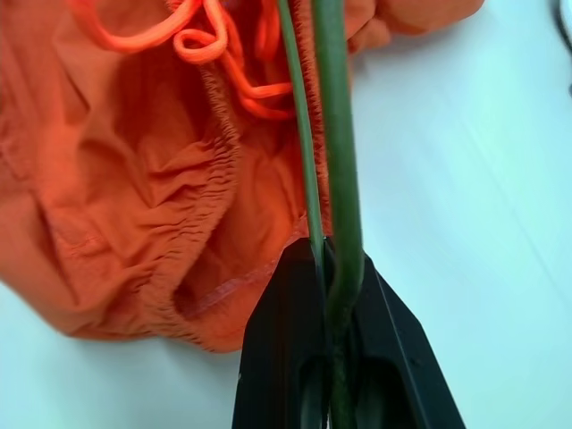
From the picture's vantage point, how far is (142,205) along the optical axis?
0.430ft

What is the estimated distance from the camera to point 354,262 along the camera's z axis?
0.061m

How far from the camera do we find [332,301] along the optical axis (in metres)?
0.065

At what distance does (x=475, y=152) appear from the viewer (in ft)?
0.873

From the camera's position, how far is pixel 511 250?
253 mm

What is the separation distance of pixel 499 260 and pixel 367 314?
224mm

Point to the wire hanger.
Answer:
[339, 152]

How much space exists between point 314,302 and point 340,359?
11 millimetres

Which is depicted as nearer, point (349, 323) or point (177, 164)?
point (349, 323)

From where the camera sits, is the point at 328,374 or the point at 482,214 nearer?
the point at 328,374

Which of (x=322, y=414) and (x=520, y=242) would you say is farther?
(x=520, y=242)

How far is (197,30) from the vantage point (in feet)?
0.354

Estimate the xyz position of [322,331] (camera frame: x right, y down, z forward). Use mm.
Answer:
(7, 20, 61)

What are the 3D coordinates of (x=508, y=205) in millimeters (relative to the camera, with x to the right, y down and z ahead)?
(175, -8, 268)

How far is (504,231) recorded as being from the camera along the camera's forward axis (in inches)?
10.06

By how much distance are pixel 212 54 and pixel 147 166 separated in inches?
2.05

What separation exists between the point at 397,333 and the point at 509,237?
24.4cm

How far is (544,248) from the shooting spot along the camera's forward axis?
275 mm
